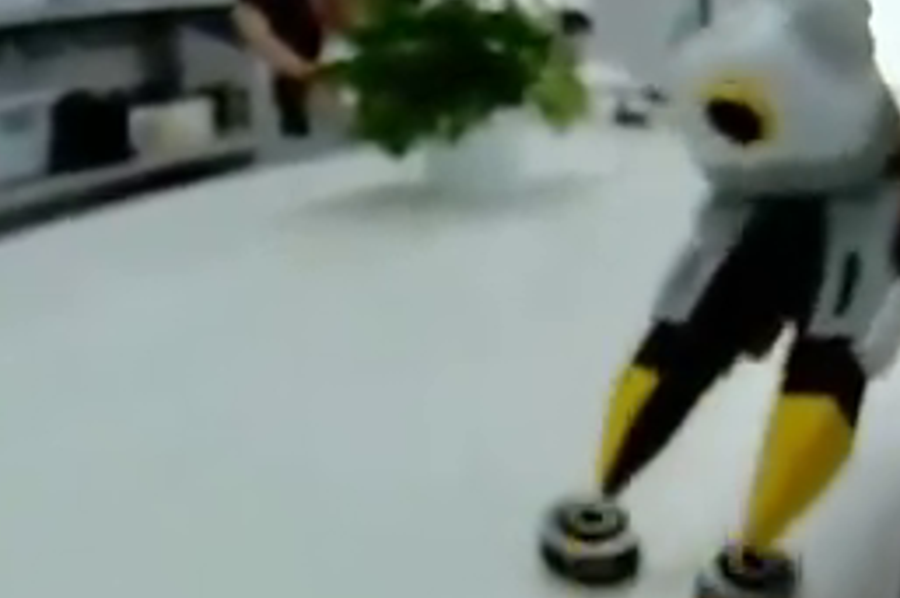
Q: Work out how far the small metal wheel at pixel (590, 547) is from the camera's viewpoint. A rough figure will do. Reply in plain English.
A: Looks like 28 centimetres.
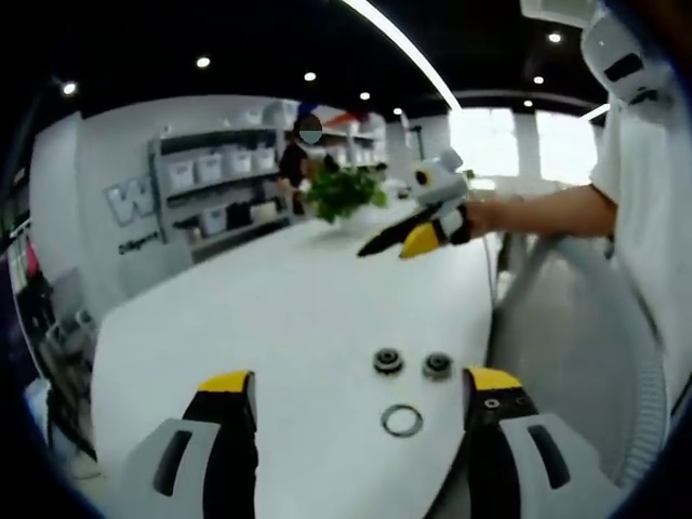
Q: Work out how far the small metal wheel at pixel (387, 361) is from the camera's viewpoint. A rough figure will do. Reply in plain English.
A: Looks like 29 centimetres.
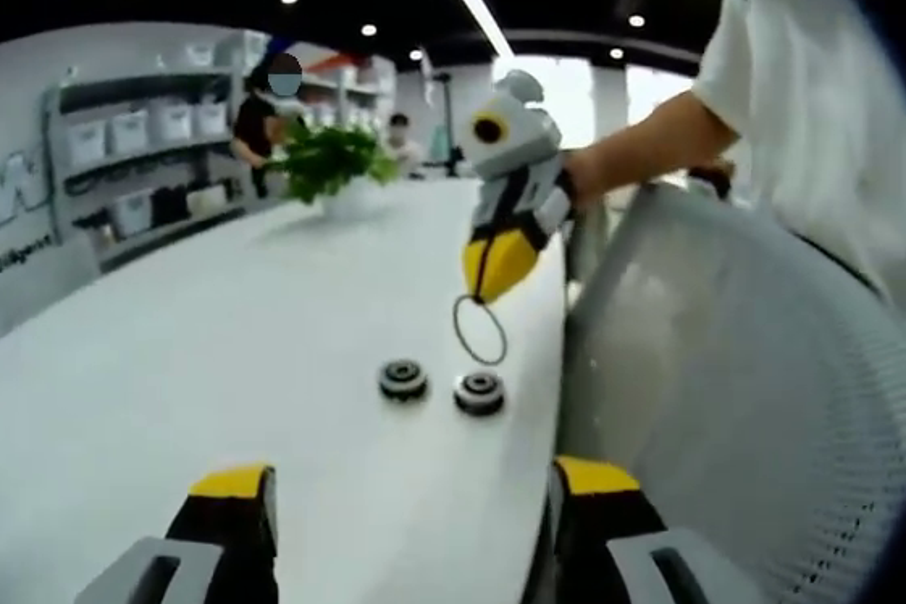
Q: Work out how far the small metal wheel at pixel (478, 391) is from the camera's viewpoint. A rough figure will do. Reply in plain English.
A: Looks like 26 centimetres.
